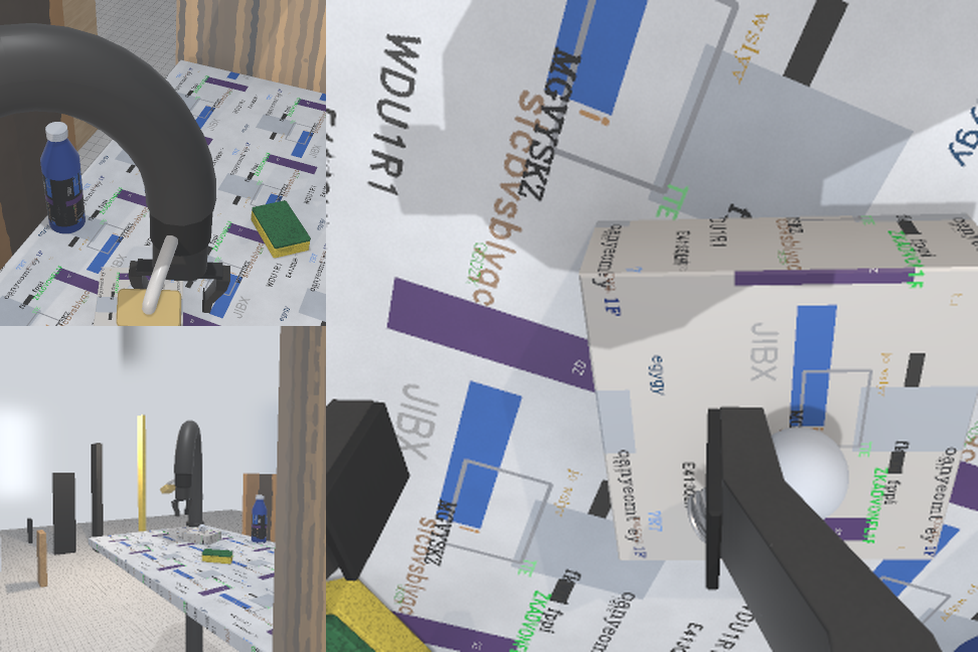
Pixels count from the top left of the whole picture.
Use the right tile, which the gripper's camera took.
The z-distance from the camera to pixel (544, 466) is 260 millimetres.
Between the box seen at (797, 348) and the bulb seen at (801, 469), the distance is 33 millimetres.
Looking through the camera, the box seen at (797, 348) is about 178 millimetres away.
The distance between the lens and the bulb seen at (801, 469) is 172 millimetres.
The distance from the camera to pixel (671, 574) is 292 millimetres.
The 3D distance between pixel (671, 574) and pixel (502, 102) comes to 213 millimetres.
